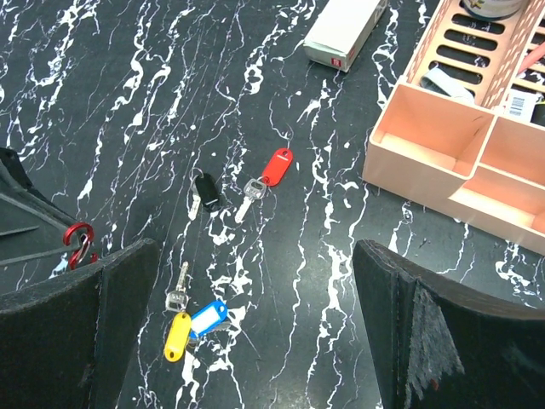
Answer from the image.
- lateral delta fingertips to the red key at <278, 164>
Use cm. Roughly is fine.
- right: 2 cm
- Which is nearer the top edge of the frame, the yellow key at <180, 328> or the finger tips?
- the finger tips
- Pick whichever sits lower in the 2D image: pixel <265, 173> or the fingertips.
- the fingertips
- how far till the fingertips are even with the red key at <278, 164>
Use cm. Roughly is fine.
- about 20 cm
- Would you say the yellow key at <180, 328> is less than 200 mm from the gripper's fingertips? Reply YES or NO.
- NO
